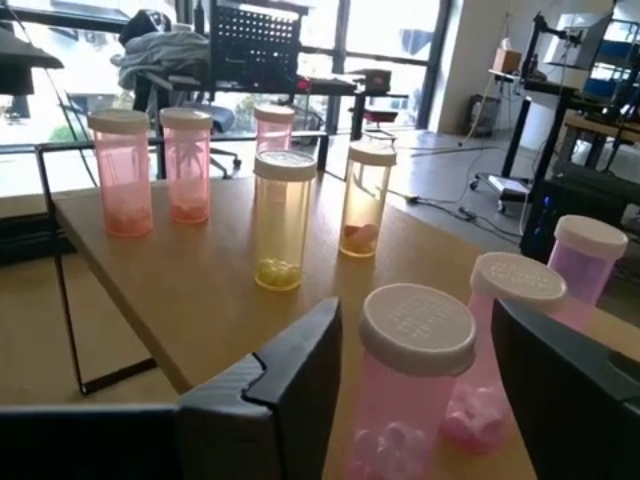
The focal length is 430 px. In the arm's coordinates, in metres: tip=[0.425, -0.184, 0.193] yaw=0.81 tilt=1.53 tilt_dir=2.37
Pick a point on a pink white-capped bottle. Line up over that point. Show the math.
Pink white-capped bottle: pixel (592, 242)
Going straight down, the gripper lands at: (391, 467)
Error right in the image ≈ 0.066 m
Error up in the image ≈ 0.053 m
Image right, in the arm's axes = (cos(yaw), sin(yaw)) = (cos(0.81), sin(0.81)) = (0.689, 0.724)
Image up, in the arm's axes = (-sin(yaw), cos(yaw)) = (-0.724, 0.689)
Move = error right × image right + error up × image up = 0.066 × (0.689, 0.724) + 0.053 × (-0.724, 0.689) = (0.007, 0.084) m
Target = tip + move = (0.425, -0.184) + (0.007, 0.084) = (0.432, -0.100) m
Distance to move = √(0.007² + 0.084²) = 0.084 m
Already lined up (within 0.02 m)? 0.084 ≥ 0.02, so no
